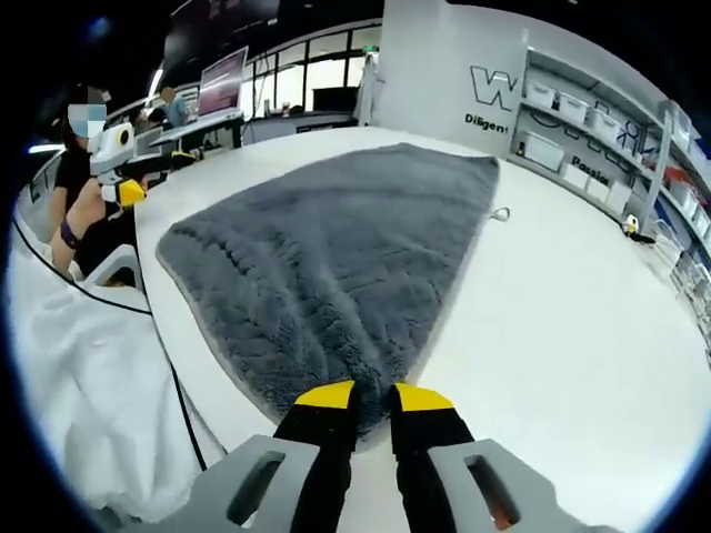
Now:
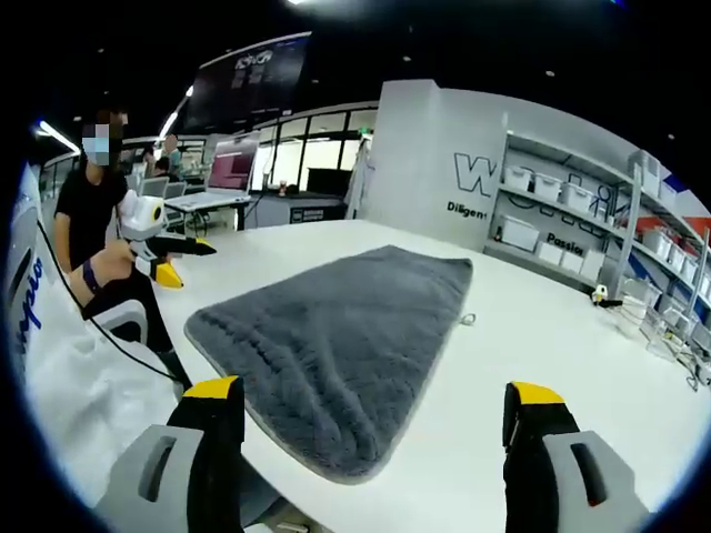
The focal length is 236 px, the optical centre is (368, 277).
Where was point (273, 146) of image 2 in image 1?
[273, 74]
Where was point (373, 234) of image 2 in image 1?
[386, 136]
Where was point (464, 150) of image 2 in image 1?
[481, 64]
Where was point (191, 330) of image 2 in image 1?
[162, 249]
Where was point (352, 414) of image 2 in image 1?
[345, 331]
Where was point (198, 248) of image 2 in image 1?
[175, 161]
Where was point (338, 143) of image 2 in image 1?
[342, 62]
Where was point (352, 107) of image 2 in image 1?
[354, 26]
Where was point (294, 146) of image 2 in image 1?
[295, 71]
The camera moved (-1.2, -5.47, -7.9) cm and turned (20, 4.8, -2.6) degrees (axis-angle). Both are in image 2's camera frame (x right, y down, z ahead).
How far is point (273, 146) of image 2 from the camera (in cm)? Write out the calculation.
Same point in image 1: (273, 74)
Lens distortion: too large to triangulate
Estimated depth ≈ 459.8 cm
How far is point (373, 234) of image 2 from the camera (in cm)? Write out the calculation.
Same point in image 1: (386, 136)
Lens distortion: too large to triangulate
Estimated depth ≈ 105.2 cm
